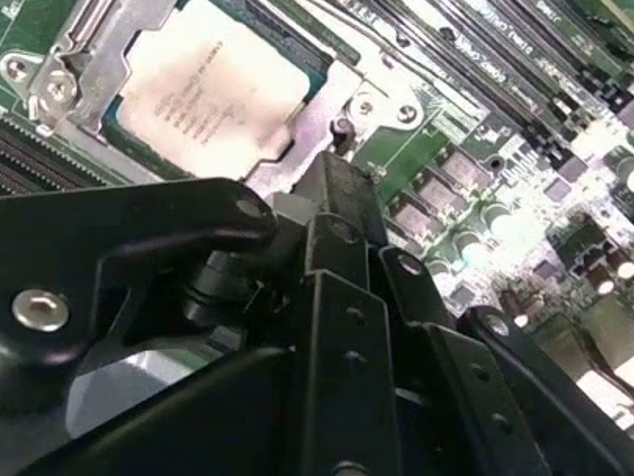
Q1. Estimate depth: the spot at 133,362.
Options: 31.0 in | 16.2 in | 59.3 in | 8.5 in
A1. 8.5 in

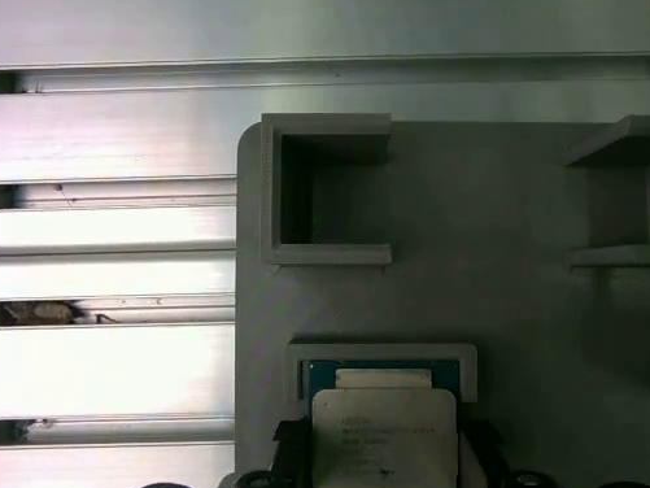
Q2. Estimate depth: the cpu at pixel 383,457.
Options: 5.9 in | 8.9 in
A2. 5.9 in

